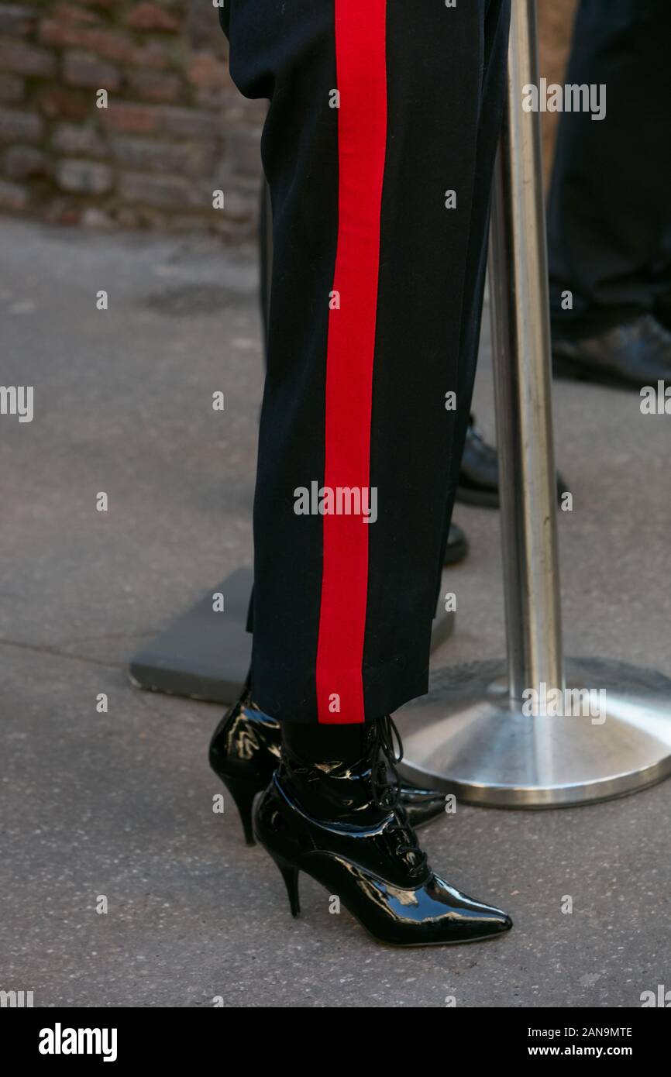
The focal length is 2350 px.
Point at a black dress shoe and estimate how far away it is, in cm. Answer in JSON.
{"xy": [364, 848], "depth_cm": 208.0}
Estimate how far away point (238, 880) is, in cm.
223.0
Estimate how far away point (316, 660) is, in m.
2.002
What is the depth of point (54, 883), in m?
2.213
